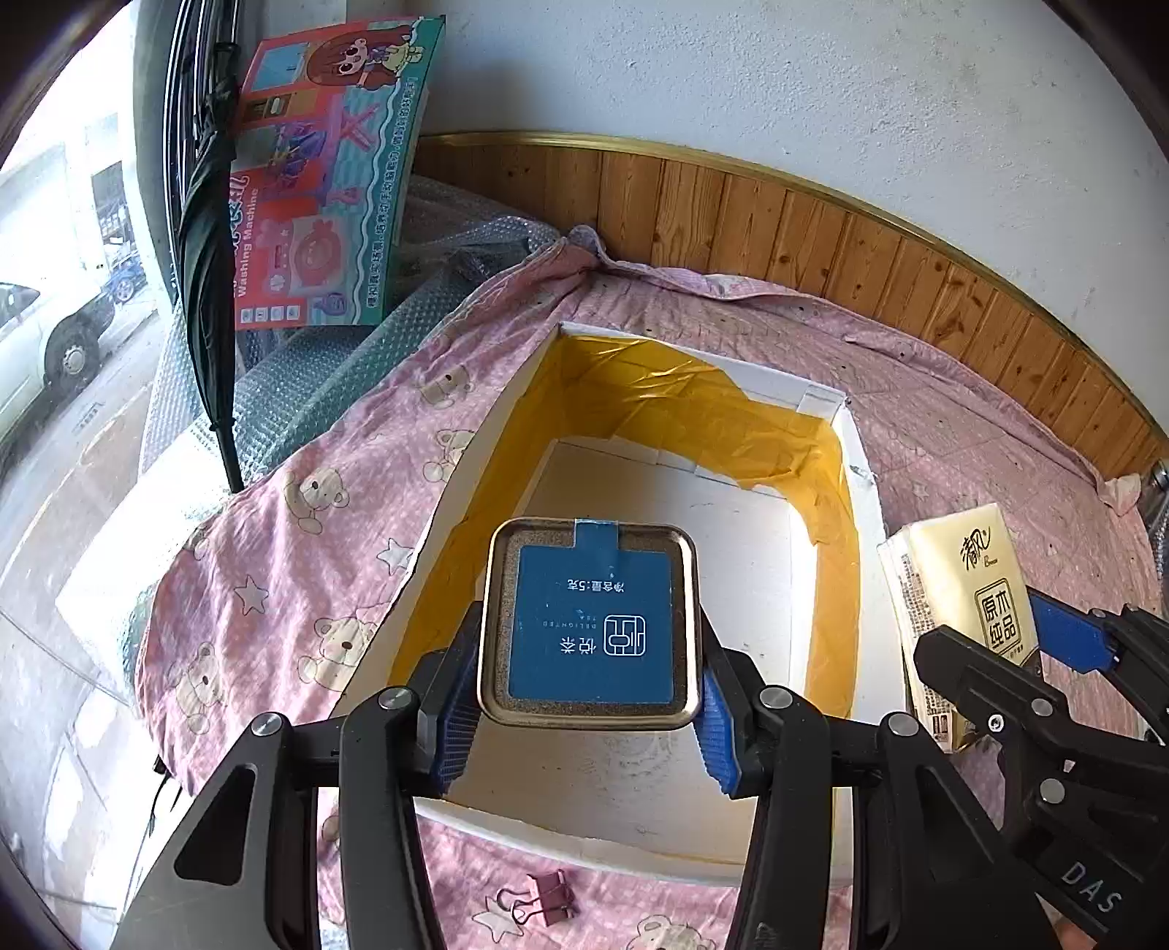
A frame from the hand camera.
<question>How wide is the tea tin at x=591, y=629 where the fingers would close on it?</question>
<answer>4.6 centimeters.</answer>
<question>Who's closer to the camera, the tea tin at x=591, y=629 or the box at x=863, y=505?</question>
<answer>The tea tin.</answer>
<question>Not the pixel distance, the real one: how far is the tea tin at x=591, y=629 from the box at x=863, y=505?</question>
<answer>21.4 centimeters.</answer>
